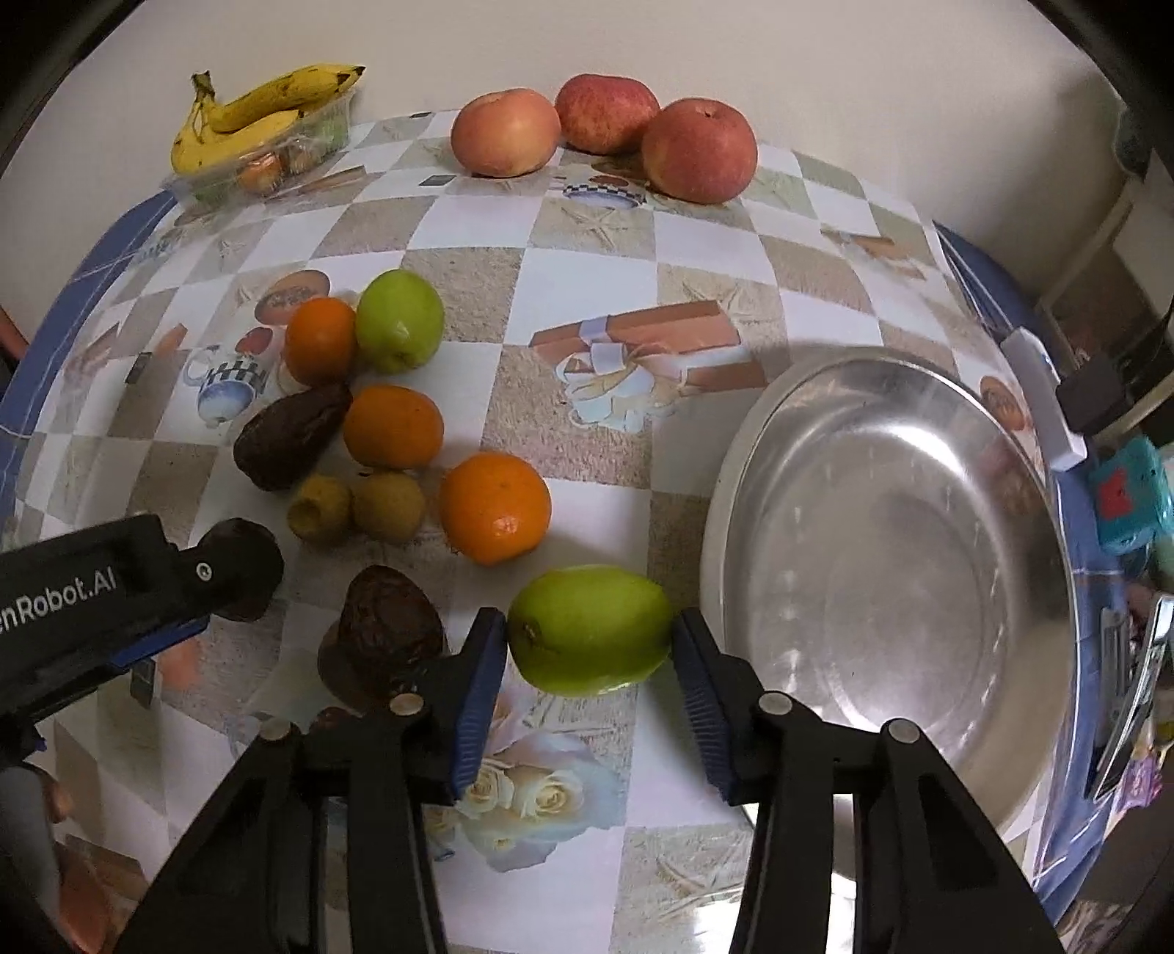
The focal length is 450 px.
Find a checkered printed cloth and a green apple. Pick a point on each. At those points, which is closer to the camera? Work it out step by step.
Checkered printed cloth: pixel (571, 271), depth ≈ 19.9 cm
Green apple: pixel (590, 631), depth ≈ 10.8 cm
Compare the depths: 10.8 < 19.9
Closer: green apple
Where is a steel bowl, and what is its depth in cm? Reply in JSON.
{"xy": [891, 558], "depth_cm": 16.5}
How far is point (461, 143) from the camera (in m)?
0.211
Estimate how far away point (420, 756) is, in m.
0.066
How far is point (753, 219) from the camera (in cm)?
24.0
